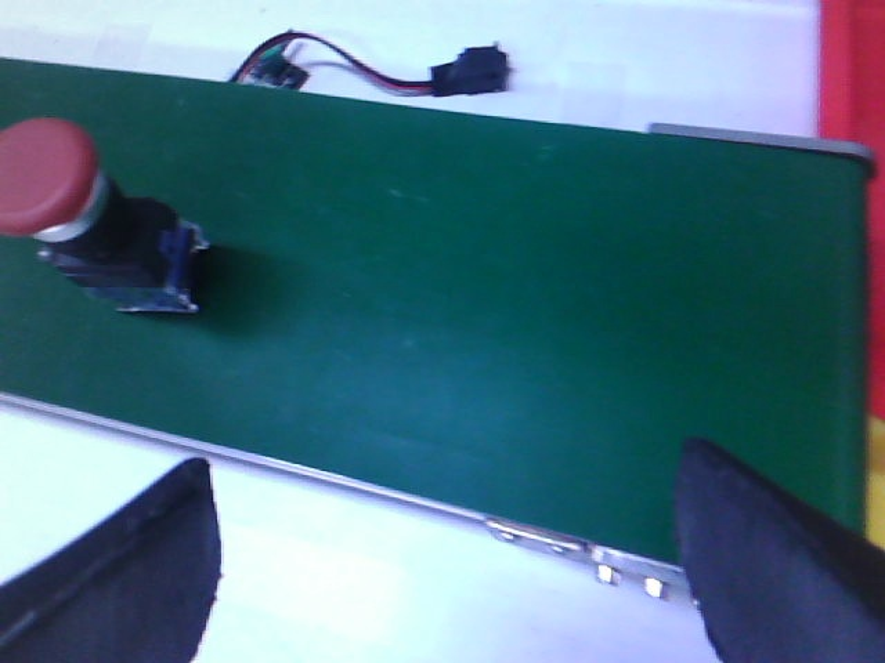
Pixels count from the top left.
In end-effector terms, how much left/right and up/down until the tool tip points at the red button at (x=47, y=155)?
112 millimetres to the left / 46 millimetres up
How far forward along the tool axis does the red button at (x=47, y=155) sit relative to the gripper's fingertips?
approx. 95 millimetres
